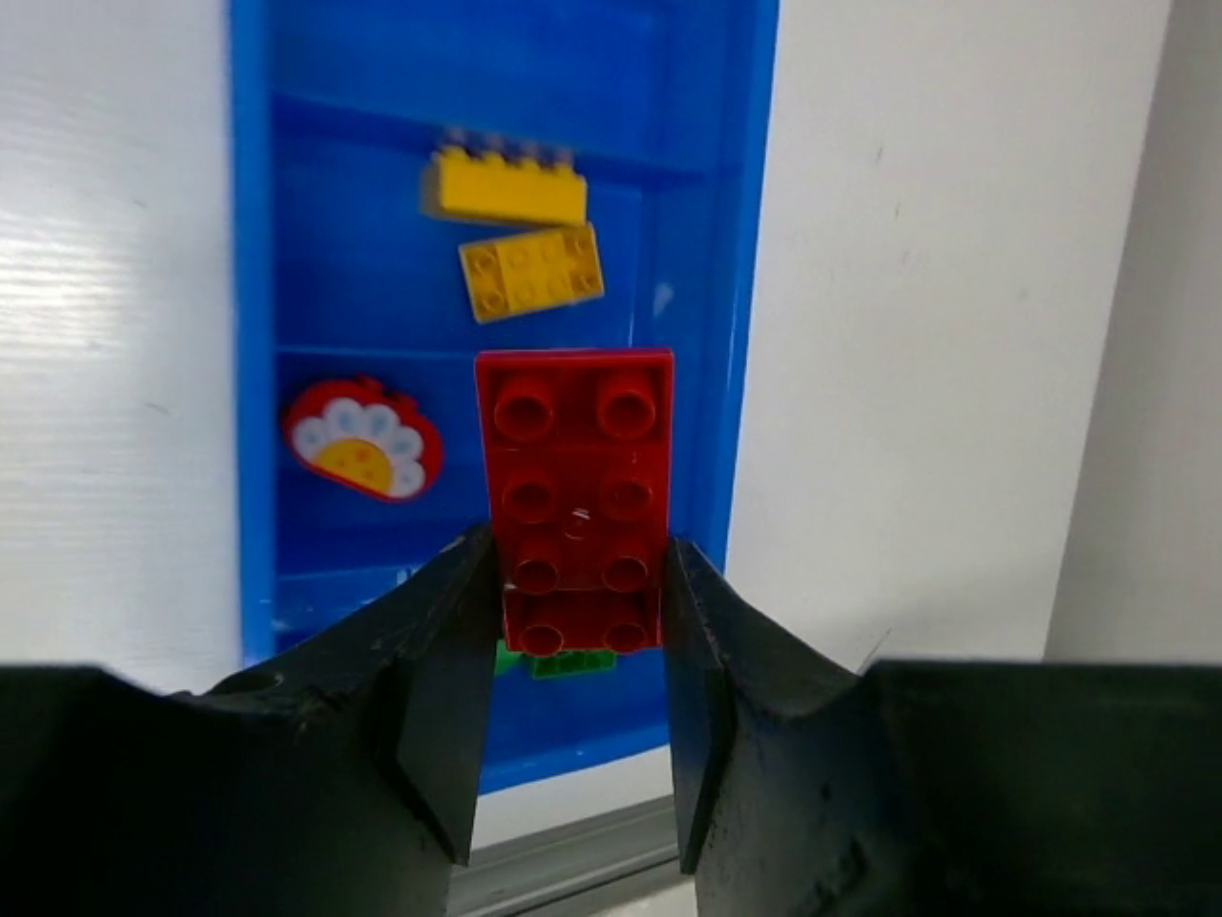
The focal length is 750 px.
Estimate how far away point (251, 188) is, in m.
0.221
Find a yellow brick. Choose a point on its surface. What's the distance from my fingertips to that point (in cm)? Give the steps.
Where the fingertips would meet: at (580, 549), depth ~ 14.9 cm
Yellow brick: at (527, 272), depth ~ 33.0 cm
Ahead = object depth - fingertip depth = 33.0 - 14.9 = 18.1 cm
Right of the fingertips ~ -3.1 cm
Down from the fingertips ~ -10.2 cm
Straight-line distance = sqrt(ahead**2 + right**2 + down**2) = sqrt(18.1**2 + (-3.1)**2 + (-10.2)**2) = 21.0 cm
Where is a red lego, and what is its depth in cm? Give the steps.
Location: (575, 421)
Edge pixels: (492, 504), (668, 500)
Span in the image = sqrt((668 - 492)**2 + (504 - 500)**2) = 176 px
True span ~ 3.3 cm
Depth = focal length * true span / span in the image = 750 * 3.3 / 176 = 14.1 cm
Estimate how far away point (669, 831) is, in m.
0.489
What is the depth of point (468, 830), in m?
0.115
